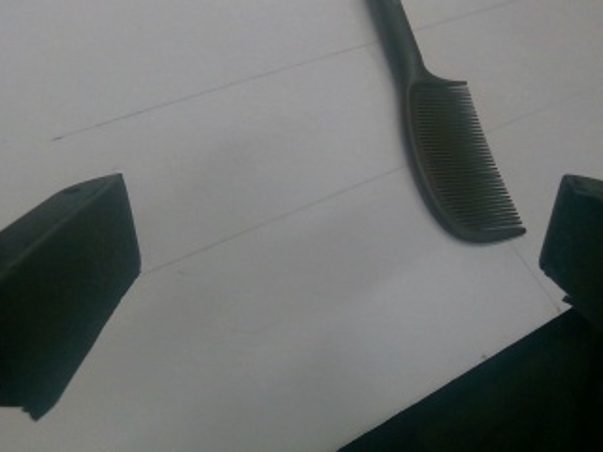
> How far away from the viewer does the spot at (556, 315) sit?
About 20 centimetres
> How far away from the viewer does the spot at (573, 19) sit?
About 30 centimetres
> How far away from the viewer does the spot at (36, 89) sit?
About 24 centimetres
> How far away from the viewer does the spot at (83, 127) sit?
About 23 centimetres
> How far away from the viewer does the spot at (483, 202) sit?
About 23 centimetres
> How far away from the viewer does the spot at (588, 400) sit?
About 19 centimetres
